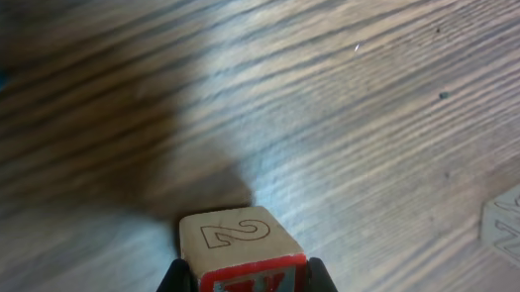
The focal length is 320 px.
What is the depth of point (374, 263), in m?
0.154
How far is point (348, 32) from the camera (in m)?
0.100
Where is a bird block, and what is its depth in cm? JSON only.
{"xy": [246, 258], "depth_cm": 8.2}
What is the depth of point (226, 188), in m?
0.109
